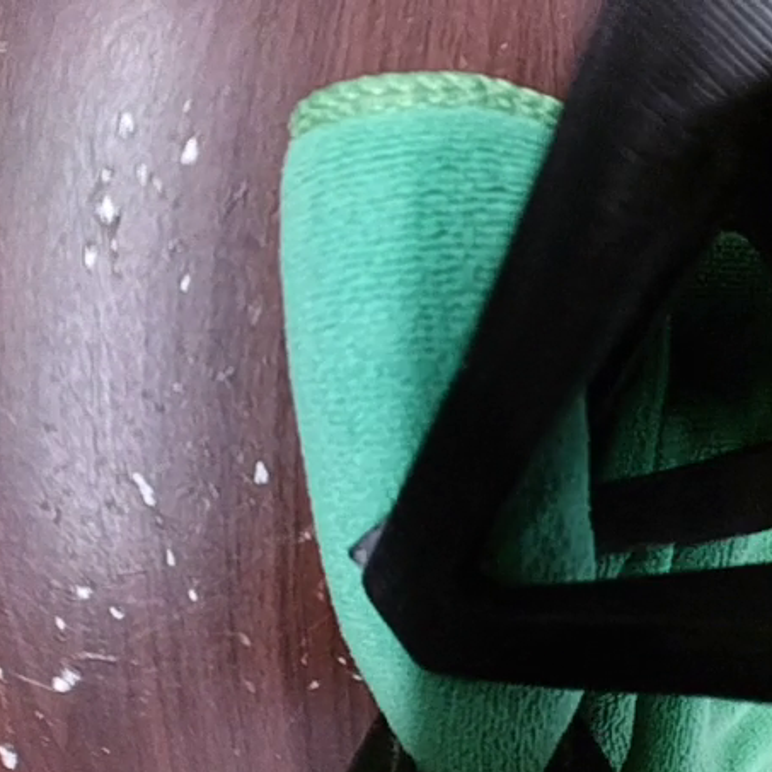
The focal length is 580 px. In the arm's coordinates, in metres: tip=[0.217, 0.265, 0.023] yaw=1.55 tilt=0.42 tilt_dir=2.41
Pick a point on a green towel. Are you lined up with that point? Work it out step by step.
Green towel: at (411, 169)
Going straight down, the gripper lands at: (479, 714)
Offset right in the picture: about -0.013 m
Offset up in the picture: about 0.084 m
Picture right, in the arm's axes = (cos(yaw), sin(yaw)) = (cos(1.55), sin(1.55)) = (0.021, 1.000)
Picture up, in the arm's axes = (-sin(yaw), cos(yaw)) = (-1.000, 0.021)
Move = offset right * picture right + offset up * picture up = -0.013 * (0.021, 1.000) + 0.084 * (-1.000, 0.021) = (-0.084, -0.011) m
Goal = tip + move = (0.217, 0.265) + (-0.084, -0.011) = (0.133, 0.254) m
Length of the move = sqrt((-0.084)^2 + (-0.011)^2) = 0.085 m
Lined up (within 0.02 m)? 0.085 >= 0.02, so no
